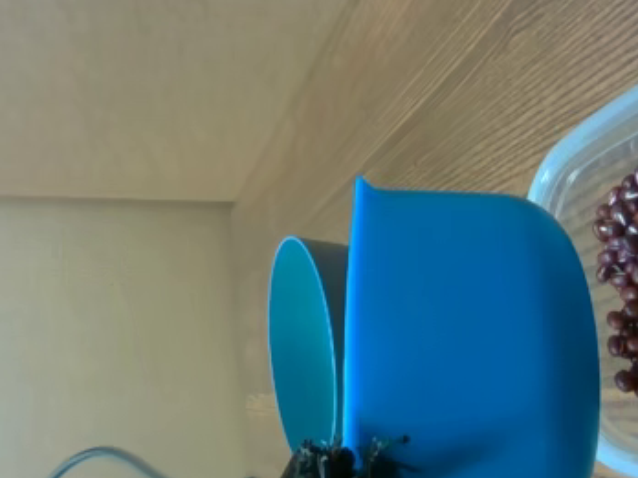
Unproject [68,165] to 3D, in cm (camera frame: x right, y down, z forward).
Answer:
(-36.8, -10.7, 90.8)

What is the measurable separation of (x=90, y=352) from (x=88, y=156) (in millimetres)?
374

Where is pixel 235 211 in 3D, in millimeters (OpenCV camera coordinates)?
(-157, -52, 1160)

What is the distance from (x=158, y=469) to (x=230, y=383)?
0.646 feet

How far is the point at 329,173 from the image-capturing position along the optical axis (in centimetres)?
64.9

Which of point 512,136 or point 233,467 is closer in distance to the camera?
point 512,136

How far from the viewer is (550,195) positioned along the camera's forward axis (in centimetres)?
20.9

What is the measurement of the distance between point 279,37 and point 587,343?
23.18 inches

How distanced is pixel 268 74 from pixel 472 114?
37.7cm

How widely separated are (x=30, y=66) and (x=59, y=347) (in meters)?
0.561

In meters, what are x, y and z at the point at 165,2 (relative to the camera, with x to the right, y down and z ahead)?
(-0.141, -0.220, 0.572)

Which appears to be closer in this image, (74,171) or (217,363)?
(74,171)

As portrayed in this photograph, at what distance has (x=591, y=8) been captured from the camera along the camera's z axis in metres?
0.281

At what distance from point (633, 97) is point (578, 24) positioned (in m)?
0.141

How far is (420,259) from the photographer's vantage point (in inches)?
4.18

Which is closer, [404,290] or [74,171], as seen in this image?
[404,290]

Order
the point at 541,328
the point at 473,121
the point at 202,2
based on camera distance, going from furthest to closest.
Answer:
the point at 202,2, the point at 473,121, the point at 541,328

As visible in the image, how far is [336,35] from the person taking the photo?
0.622 m

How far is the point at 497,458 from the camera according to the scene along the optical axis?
96mm

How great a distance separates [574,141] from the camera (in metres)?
0.193

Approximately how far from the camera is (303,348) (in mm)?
489

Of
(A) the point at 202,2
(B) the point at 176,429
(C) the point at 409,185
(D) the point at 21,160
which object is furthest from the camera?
(B) the point at 176,429

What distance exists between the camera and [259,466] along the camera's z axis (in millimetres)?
1020
